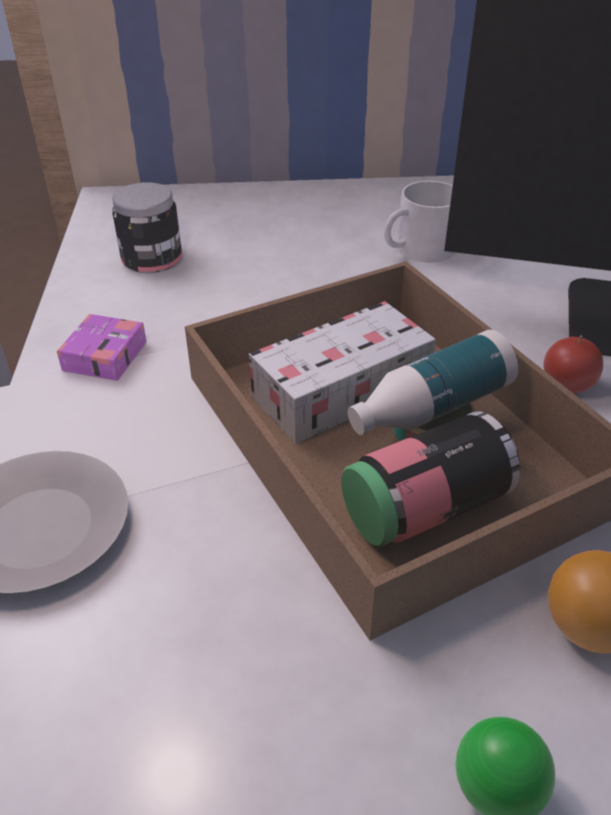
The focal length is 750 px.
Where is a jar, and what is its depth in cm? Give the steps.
Pixel: (430, 478)
Opposite edges: (349, 513), (513, 439)
Apparent span = √((513 - 349)² + (513 - 439)²) = 180 px
Physical span ≈ 16.6 cm
Depth = focal length · physical span / apparent span = 750 · 16.6 / 180 = 69.2 cm
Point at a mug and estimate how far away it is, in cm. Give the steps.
Pixel: (422, 221)
Opposite edges: (417, 182), (420, 261)
Apparent span = √((420 - 417)² + (261 - 182)²) = 79 px
Physical span ≈ 11.9 cm
Depth = focal length · physical span / apparent span = 750 · 11.9 / 79 = 113.0 cm
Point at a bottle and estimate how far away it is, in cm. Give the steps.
Pixel: (437, 384)
Opposite edges: (350, 423), (512, 349)
Apparent span = √((512 - 350)² + (423 - 349)²) = 178 px
Physical span ≈ 18.4 cm
Depth = focal length · physical span / apparent span = 750 · 18.4 / 178 = 77.5 cm
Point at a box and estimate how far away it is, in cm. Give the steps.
Pixel: (332, 368)
Opposite edges: (258, 405), (423, 330)
Apparent span = √((423 - 258)² + (405 - 330)²) = 181 px
Physical span ≈ 20.4 cm
Depth = focal length · physical span / apparent span = 750 · 20.4 / 181 = 84.5 cm
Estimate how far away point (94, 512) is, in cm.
73.3
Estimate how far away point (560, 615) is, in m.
0.603
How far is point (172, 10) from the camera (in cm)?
112.6
